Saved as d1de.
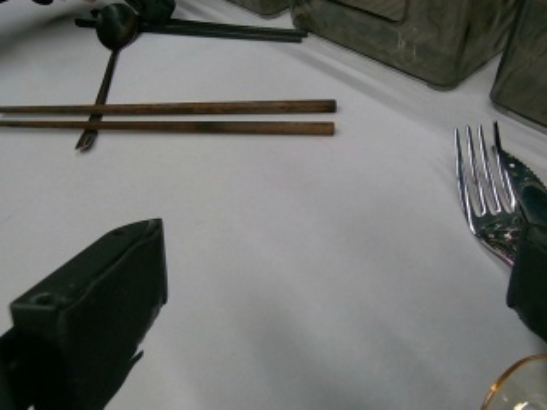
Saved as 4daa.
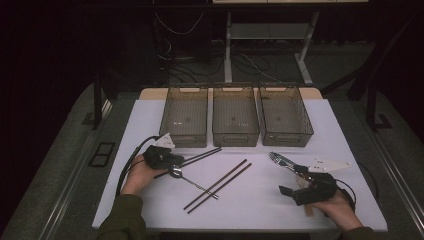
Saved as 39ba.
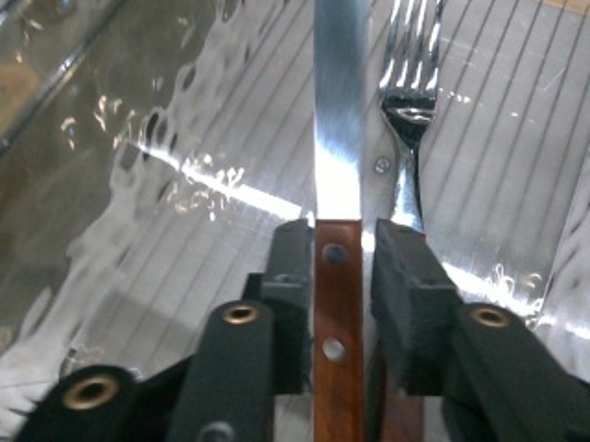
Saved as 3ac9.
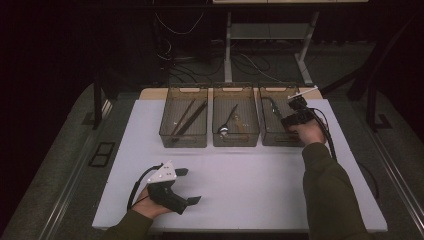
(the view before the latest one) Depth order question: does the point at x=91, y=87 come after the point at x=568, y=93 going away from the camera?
no
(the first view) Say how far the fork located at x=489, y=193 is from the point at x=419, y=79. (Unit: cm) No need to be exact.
9 centimetres
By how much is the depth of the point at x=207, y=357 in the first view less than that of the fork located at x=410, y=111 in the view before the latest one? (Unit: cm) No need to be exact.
3 centimetres
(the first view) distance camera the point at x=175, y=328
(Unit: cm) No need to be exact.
15 centimetres
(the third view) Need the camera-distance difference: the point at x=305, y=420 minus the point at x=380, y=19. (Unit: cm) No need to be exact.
-6 centimetres
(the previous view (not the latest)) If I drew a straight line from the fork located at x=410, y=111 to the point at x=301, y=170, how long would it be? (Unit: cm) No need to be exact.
5 centimetres
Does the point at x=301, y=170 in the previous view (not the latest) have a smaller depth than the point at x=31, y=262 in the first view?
yes
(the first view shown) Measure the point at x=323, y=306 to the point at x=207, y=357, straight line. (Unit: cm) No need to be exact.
5 centimetres
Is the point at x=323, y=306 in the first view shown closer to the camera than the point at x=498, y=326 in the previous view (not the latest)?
no
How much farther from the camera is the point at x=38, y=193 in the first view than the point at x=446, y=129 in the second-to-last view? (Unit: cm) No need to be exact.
6 centimetres
